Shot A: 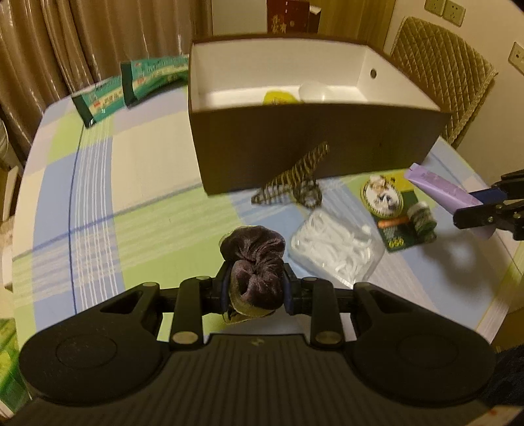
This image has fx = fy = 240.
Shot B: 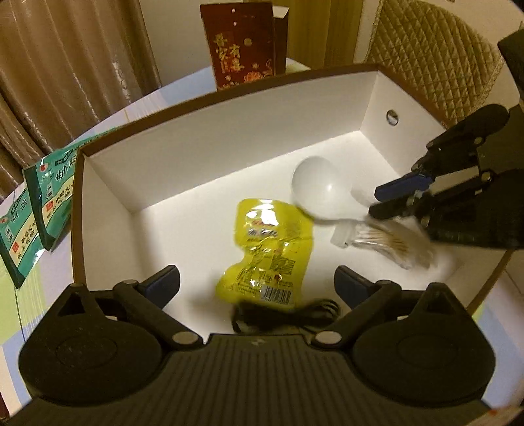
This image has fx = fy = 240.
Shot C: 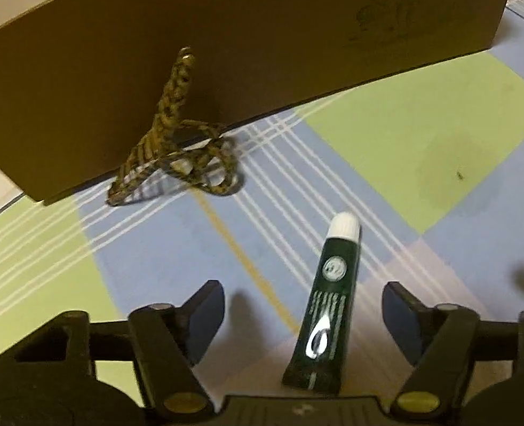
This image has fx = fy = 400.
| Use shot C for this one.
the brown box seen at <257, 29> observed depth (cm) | 17 |
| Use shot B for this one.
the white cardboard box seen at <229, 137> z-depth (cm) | 24 |
